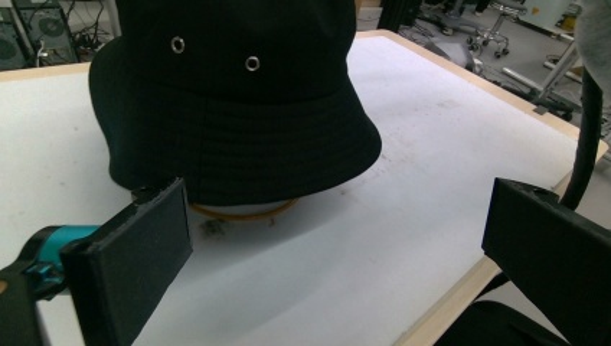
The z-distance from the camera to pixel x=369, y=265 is 29.2 centimeters.
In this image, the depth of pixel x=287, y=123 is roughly 21.5 centimeters.
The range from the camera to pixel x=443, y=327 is 26.1 centimeters.
